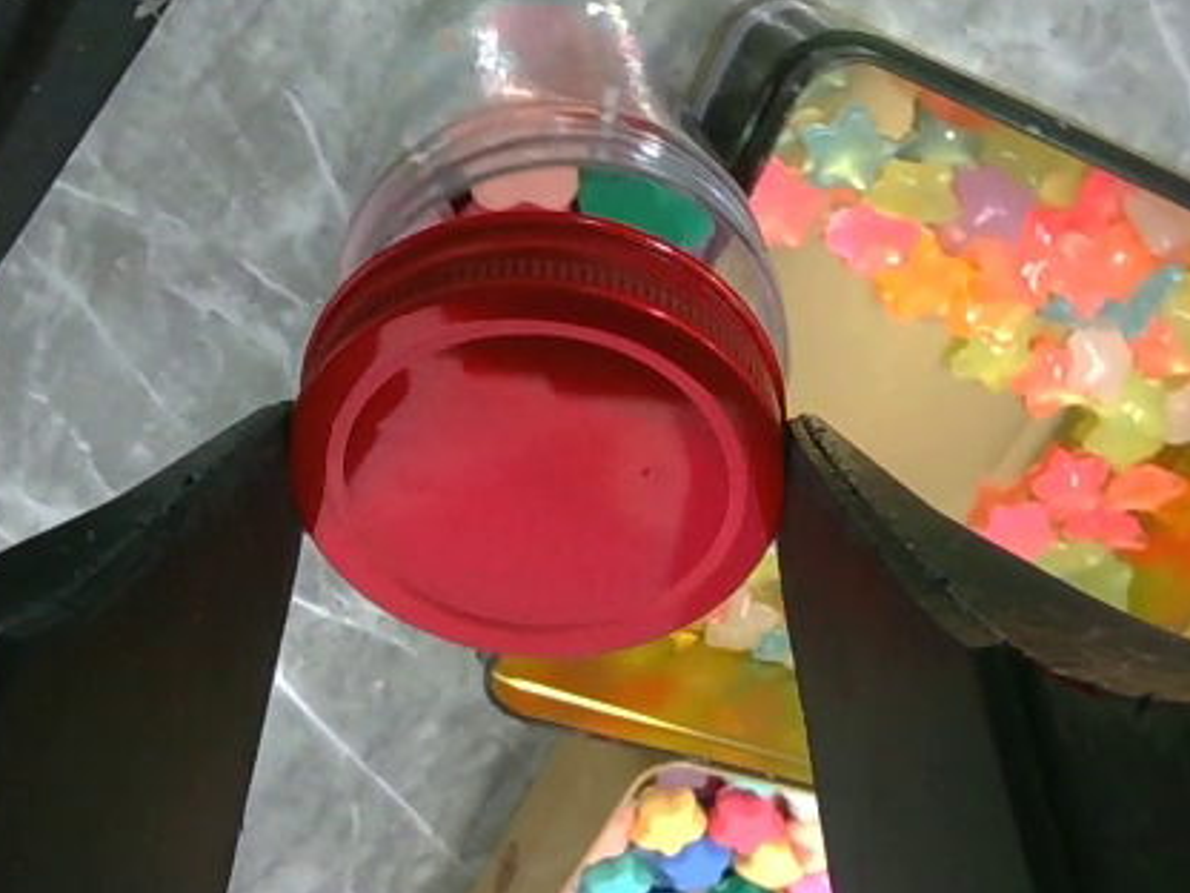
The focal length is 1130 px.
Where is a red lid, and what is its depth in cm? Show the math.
Position in the image: (539, 416)
Edge pixels: (296, 433), (782, 433)
Apparent size = 782 - 296 = 486 px
True size ~ 6.0 cm
Depth = focal length * true size / apparent size = 1130 * 6.0 / 486 = 14.0 cm
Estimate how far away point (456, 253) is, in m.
0.137
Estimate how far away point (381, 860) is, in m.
0.360
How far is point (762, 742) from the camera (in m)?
0.294
